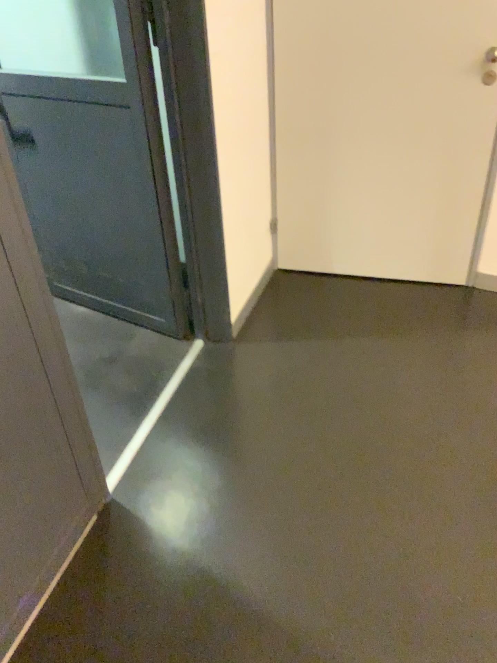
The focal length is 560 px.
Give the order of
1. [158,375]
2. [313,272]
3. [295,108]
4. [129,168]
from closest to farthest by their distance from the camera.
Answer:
[129,168] → [158,375] → [295,108] → [313,272]

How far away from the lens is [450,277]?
2648 millimetres

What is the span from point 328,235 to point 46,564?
1889 millimetres

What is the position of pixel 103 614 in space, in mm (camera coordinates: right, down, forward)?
(-368, 741, 1422)

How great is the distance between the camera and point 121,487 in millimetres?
1768

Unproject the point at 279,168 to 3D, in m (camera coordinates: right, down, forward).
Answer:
(0.15, -0.73, 2.59)

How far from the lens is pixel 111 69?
6.21 feet

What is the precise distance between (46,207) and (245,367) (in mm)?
1142

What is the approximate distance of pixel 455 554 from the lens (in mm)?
1519

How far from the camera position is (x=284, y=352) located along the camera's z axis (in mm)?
2312

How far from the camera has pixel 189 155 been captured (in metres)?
1.95

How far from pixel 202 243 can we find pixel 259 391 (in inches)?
23.9

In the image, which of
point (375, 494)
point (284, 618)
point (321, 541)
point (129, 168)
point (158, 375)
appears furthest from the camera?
point (158, 375)

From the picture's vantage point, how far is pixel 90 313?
266cm

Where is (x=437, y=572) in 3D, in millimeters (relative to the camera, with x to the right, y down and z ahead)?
(506, 660, 1477)

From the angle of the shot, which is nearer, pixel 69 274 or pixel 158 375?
pixel 158 375

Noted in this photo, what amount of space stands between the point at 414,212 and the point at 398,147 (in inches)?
12.1

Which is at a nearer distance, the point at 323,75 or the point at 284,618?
the point at 284,618

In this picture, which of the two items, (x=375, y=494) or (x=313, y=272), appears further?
(x=313, y=272)

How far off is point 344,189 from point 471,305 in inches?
31.0

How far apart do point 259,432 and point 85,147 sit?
1.26 metres

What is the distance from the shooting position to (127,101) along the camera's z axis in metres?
1.90

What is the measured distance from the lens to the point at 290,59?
7.58 feet
